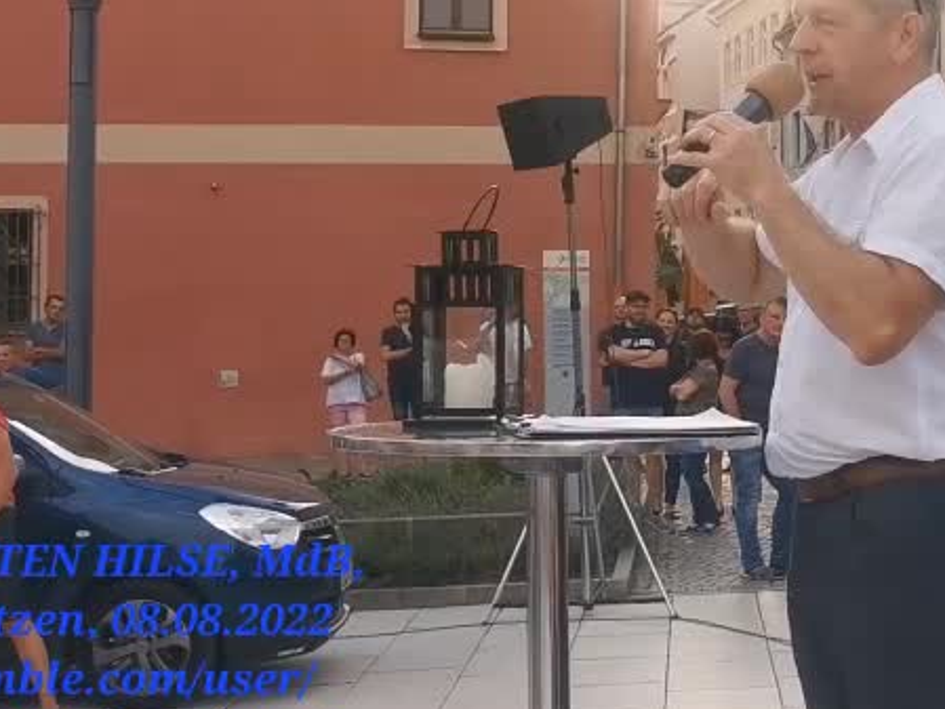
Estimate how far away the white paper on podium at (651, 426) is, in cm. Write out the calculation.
Endpoints: (513, 430), (752, 423)
Actual size ≈ 37.5 cm
Size in pixels = √((752 - 513)² + (430 - 423)²) = 239 px
Focal length ≈ 1640 px
Depth = focal length × actual size / size in pixels = 1640 × 37.5 / 239 = 257.3 cm
